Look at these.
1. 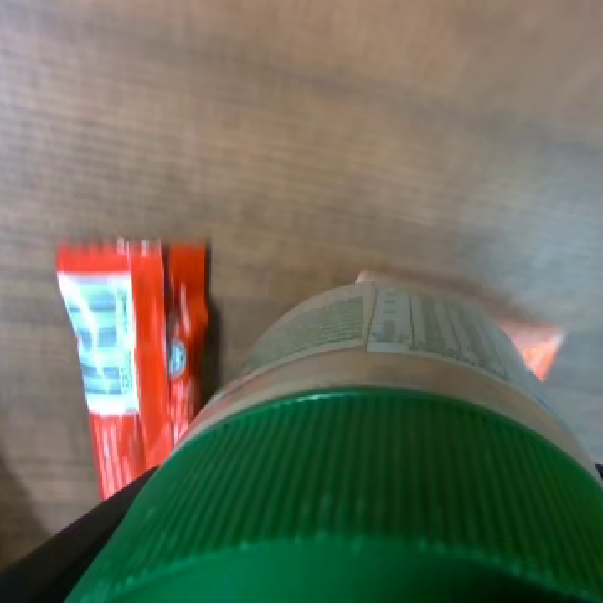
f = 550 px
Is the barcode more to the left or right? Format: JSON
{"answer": "left"}
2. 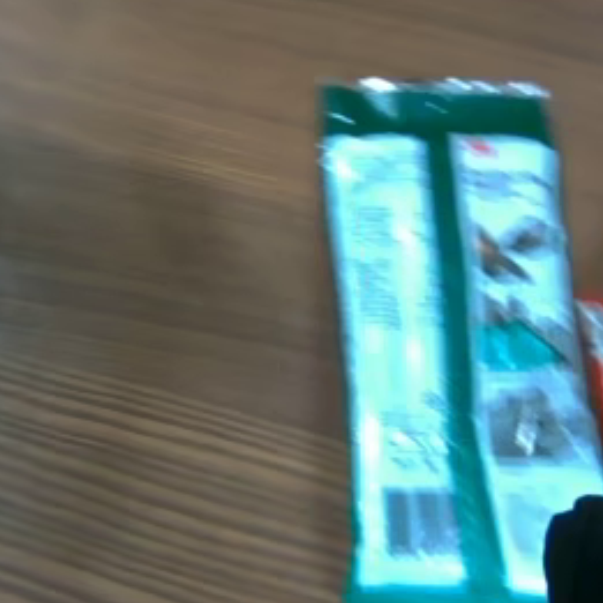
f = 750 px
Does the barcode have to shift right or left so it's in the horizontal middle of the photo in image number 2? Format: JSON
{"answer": "left"}
